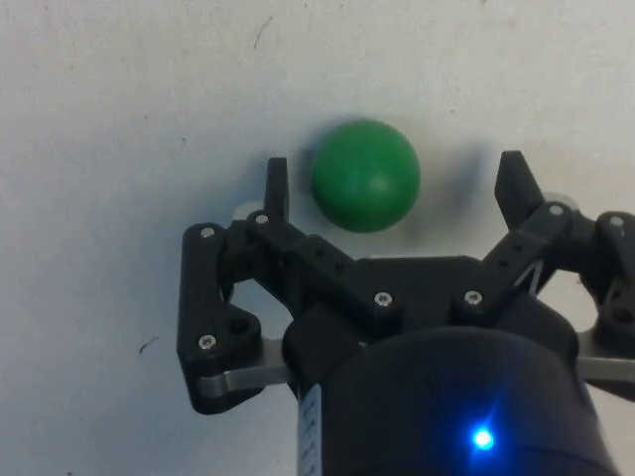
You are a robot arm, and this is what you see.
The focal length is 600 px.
<question>How do the ball and the surface at (128, 376) compare, which is closer to the camera? Write not visible for anything that's not in the picture.</question>
<answer>the ball</answer>
<question>Am I right that the surface at (68, 367) is closer to the camera than the surface at (202, 450), or not?</question>
<answer>yes</answer>
<question>Estimate depth: the surface at (240, 30).</question>
<answer>22.2cm</answer>
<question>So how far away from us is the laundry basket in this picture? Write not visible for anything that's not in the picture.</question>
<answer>not visible</answer>
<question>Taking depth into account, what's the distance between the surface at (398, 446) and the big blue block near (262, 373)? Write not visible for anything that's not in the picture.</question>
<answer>not visible</answer>
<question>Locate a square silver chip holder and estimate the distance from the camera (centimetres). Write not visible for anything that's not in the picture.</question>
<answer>not visible</answer>
